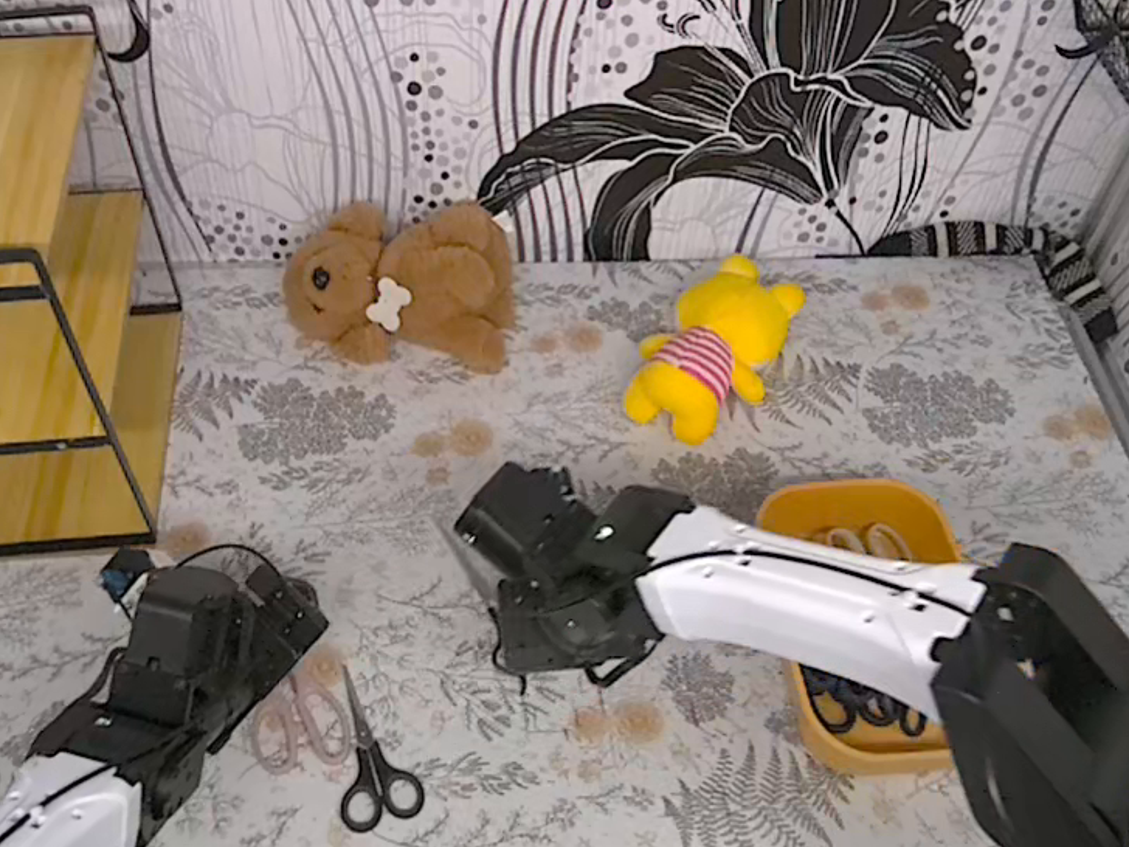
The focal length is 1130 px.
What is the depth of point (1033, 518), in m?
1.02
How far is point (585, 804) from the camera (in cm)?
87.2
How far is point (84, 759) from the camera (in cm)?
60.8
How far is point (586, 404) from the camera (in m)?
1.13
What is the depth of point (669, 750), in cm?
89.6
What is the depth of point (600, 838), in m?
0.85
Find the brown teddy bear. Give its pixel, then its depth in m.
(442, 290), 1.080 m
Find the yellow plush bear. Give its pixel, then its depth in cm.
(732, 328), 109.3 cm
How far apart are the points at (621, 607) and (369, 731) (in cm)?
34.3
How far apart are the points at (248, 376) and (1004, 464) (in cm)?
74.2
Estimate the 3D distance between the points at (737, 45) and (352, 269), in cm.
42.4
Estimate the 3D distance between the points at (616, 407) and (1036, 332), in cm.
45.6
